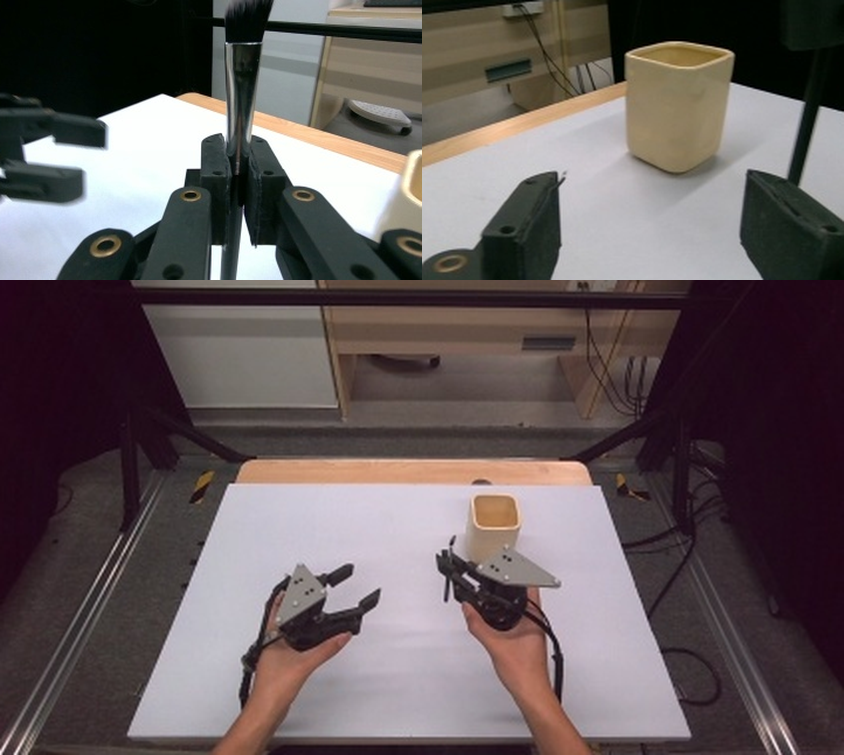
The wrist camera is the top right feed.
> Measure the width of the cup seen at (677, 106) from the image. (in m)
0.097 m
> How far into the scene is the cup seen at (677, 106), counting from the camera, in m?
0.302 m
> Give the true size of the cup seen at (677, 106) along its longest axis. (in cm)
13.8 cm
